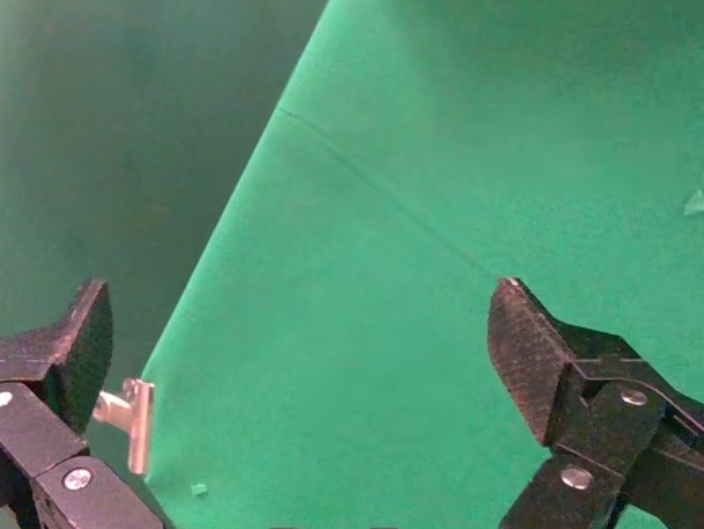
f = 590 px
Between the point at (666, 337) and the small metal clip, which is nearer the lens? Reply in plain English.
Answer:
Comparing the small metal clip and the point at (666, 337), the smaller distance from the camera belongs to the point at (666, 337).
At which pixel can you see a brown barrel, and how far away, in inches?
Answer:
I can't tell, because I don't see any brown barrel.
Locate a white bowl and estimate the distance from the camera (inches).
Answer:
This photo doesn't show any white bowl.
